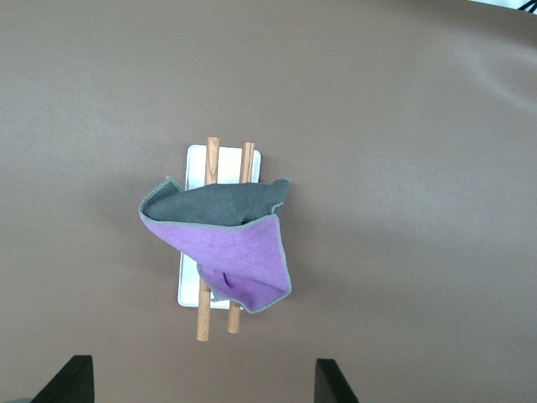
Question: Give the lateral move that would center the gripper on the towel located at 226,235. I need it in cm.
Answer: About 0.7 cm right, I think.

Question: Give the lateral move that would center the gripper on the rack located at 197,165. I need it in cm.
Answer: About 3.5 cm left, I think.

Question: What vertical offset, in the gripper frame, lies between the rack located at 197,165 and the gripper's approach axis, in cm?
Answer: It's 13.2 cm up.

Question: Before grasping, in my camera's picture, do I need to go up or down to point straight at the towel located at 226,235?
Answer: I'd say up.

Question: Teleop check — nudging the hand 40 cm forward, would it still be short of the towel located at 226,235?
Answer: nope

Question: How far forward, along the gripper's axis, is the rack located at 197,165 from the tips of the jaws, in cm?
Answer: About 40.0 cm along the axis.

